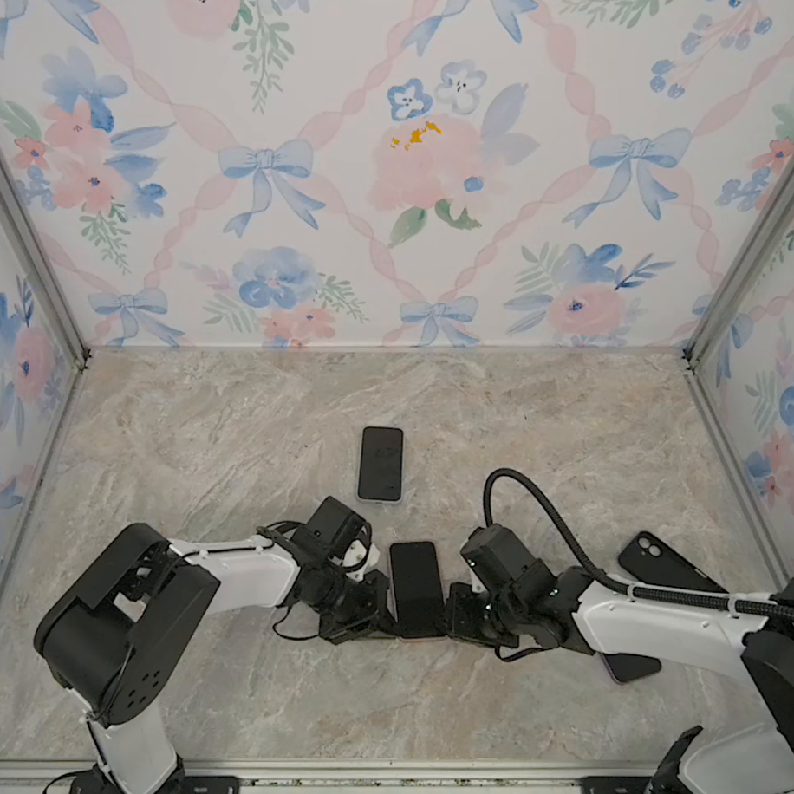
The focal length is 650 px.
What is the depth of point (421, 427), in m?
1.125
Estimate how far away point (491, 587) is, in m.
0.737
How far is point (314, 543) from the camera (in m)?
0.762
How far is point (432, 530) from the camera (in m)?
1.000
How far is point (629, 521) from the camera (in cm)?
100.8
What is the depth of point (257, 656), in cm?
87.5
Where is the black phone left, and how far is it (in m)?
(380, 456), 1.073 m
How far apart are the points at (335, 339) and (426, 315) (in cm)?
18.1
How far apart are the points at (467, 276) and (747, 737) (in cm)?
80.2
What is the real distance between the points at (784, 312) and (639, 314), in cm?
23.4
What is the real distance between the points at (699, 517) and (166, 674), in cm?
86.3
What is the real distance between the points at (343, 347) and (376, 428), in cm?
21.7
